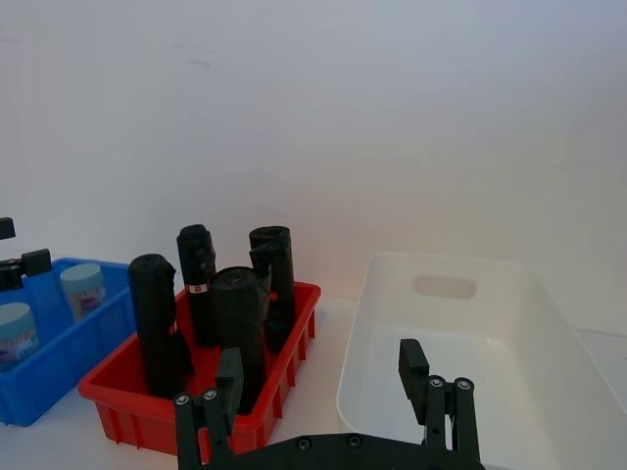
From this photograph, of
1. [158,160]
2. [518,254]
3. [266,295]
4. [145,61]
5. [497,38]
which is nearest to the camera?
[266,295]

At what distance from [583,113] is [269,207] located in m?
0.424

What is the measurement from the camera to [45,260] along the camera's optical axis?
1.022 feet

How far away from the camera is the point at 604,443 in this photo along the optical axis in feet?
0.928

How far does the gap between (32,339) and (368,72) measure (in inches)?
20.93

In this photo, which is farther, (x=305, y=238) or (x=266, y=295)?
(x=305, y=238)

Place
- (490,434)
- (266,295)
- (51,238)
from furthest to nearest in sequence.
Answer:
(51,238) > (490,434) > (266,295)

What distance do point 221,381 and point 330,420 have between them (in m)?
0.296

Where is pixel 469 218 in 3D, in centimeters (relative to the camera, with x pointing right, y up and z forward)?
(21.5, 2.3, 52.5)

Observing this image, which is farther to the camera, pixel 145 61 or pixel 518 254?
pixel 145 61

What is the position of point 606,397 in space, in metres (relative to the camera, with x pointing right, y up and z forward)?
(0.220, -0.121, 0.285)

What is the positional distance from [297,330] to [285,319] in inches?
1.53

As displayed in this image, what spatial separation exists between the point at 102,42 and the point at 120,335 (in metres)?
0.435

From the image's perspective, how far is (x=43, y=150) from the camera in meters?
0.681

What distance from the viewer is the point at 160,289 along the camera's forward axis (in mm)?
368

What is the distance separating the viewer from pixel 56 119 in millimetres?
650

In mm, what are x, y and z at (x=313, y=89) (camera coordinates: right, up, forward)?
(2, 198, 520)

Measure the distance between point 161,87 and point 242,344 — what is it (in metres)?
0.430

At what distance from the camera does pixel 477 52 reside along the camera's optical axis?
0.452 meters

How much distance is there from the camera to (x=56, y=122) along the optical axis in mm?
652

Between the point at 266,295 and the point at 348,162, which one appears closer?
the point at 266,295

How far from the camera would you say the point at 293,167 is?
0.569 m

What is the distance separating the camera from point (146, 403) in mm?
330
